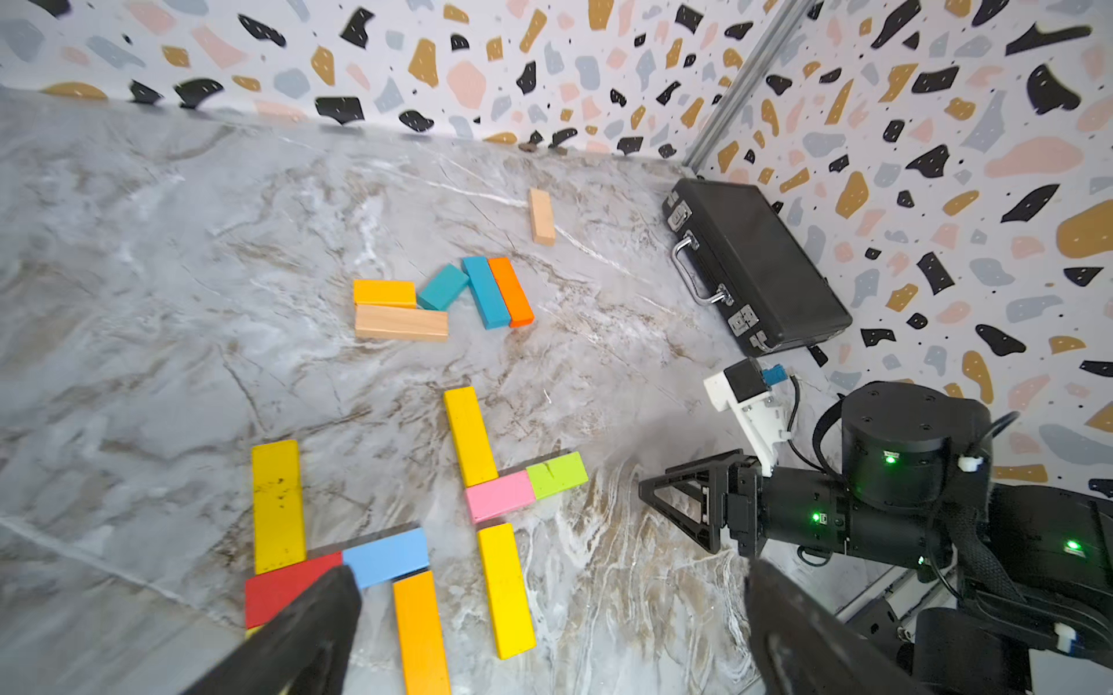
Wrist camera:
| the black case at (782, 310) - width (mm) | 303 |
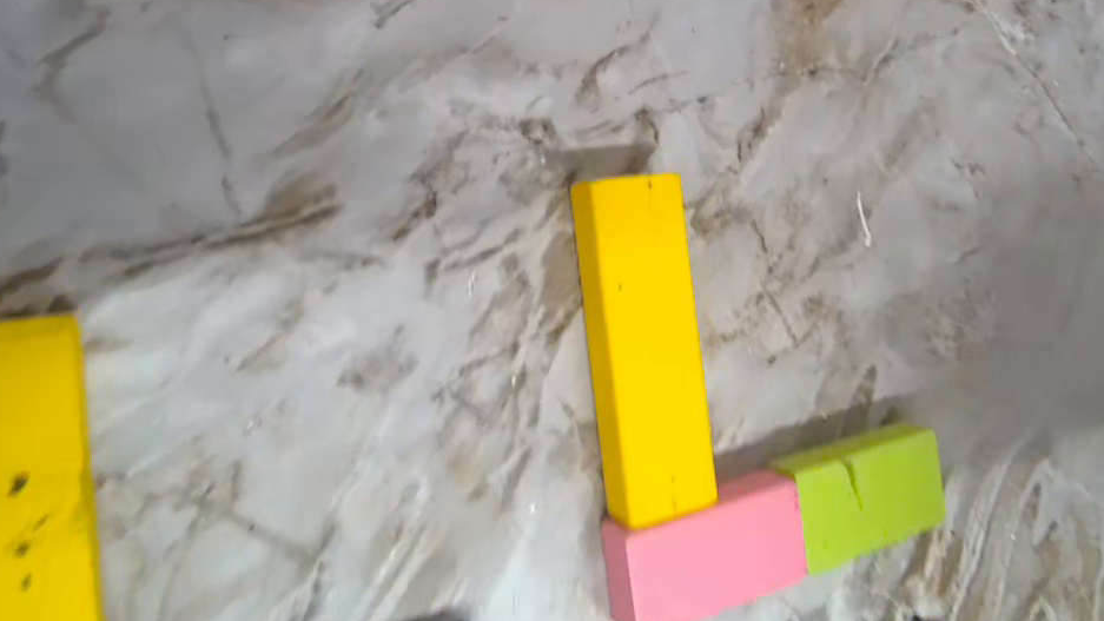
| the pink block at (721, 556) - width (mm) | 28 |
